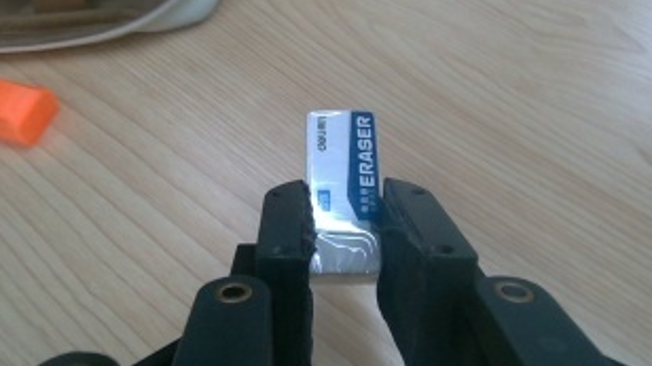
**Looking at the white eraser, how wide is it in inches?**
0.5 in

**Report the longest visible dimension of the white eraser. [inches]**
1.4 in

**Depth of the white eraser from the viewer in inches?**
3.7 in

